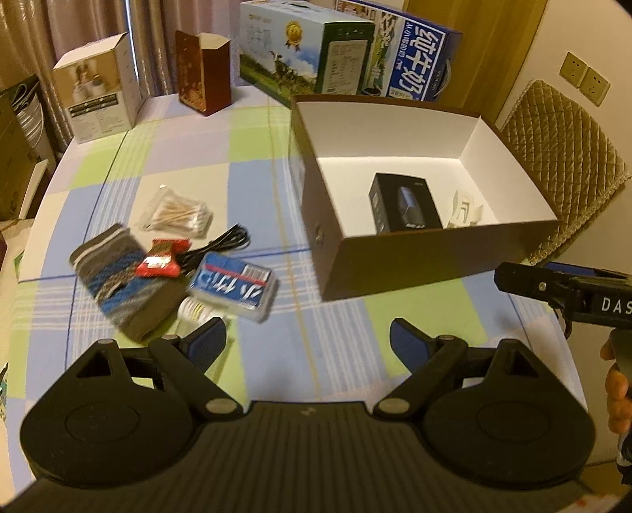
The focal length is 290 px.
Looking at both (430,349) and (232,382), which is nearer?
(430,349)

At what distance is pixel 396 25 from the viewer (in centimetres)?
44.4

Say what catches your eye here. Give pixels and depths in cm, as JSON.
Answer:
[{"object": "white carton", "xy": [99, 89], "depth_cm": 37.2}, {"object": "black carton", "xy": [403, 207], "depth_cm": 36.0}, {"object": "dark red box", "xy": [204, 73], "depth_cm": 43.0}, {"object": "open brown box", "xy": [415, 263], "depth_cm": 29.2}]

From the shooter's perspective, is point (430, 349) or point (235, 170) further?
point (235, 170)

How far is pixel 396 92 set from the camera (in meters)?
0.554

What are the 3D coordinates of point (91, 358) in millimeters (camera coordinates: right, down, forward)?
(-69, 34, 70)

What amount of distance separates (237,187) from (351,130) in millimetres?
193

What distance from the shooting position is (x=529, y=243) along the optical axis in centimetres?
32.6

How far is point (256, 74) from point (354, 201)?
0.394 m

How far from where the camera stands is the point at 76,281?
300 mm

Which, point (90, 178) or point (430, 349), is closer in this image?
point (430, 349)

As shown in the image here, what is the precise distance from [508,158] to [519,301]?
231mm

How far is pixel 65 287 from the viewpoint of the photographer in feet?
0.959

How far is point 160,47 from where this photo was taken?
989 mm

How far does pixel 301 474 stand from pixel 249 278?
272mm

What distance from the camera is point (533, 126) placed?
2.096 ft

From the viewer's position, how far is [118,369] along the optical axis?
0.221ft

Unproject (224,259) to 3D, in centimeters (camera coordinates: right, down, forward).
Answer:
(-9.3, 0.9, 31.8)
